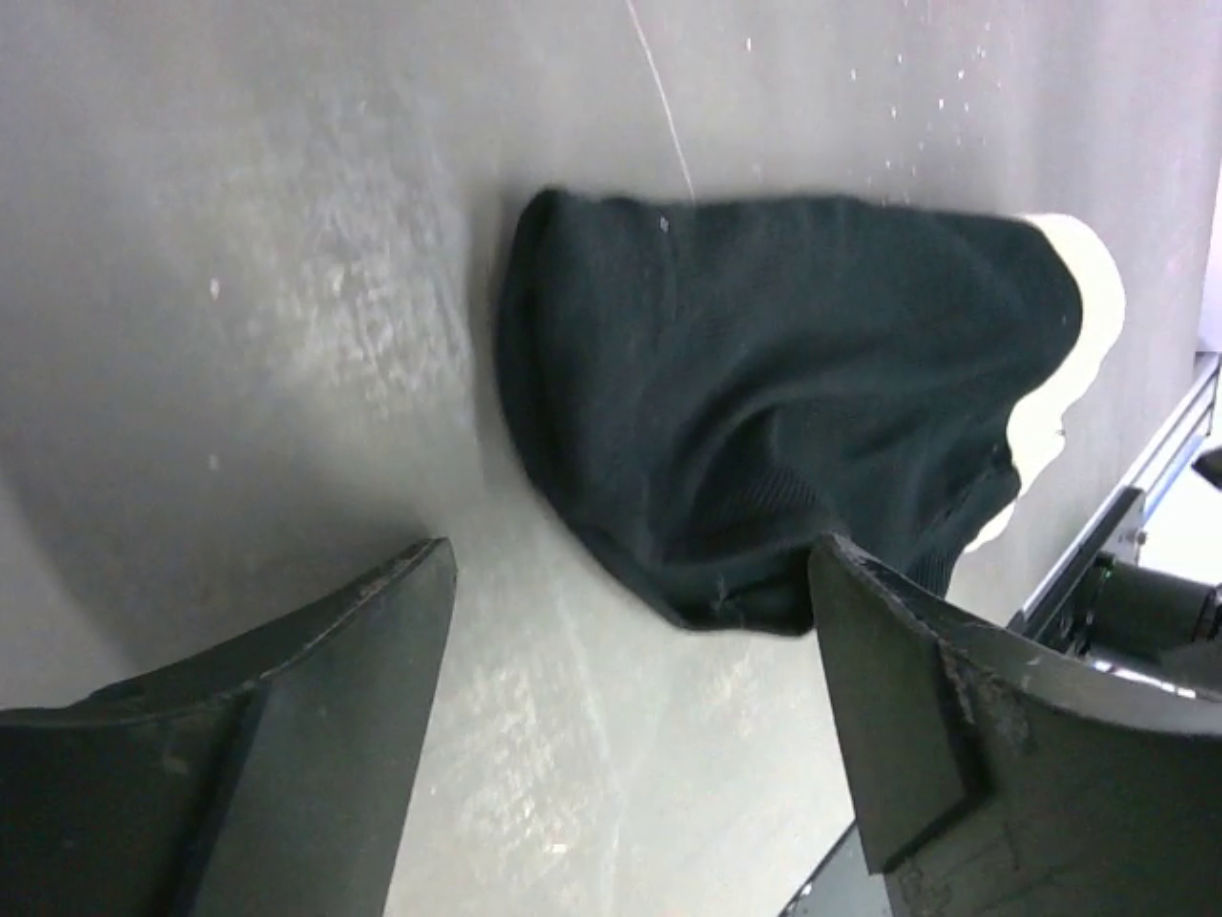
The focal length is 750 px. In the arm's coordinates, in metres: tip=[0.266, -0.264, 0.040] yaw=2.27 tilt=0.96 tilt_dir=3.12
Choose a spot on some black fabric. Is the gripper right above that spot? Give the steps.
Black fabric: pixel (736, 381)
Where the gripper would land: (553, 529)
Error right in the image ≈ 0.054 m
Error up in the image ≈ 0.029 m
Image right, in the arm's axes = (cos(yaw), sin(yaw)) = (cos(2.27), sin(2.27)) = (-0.644, 0.765)
Image up, in the arm's axes = (-sin(yaw), cos(yaw)) = (-0.765, -0.644)
Move = error right × image right + error up × image up = 0.054 × (-0.644, 0.765) + 0.029 × (-0.765, -0.644) = (-0.057, 0.023) m
Target = tip + move = (0.266, -0.264) + (-0.057, 0.023) = (0.209, -0.241) m
Length of the move = √((-0.057)² + 0.023²) = 0.061 m
Lined up (within 0.02 m)? 0.061 ≥ 0.02, so no
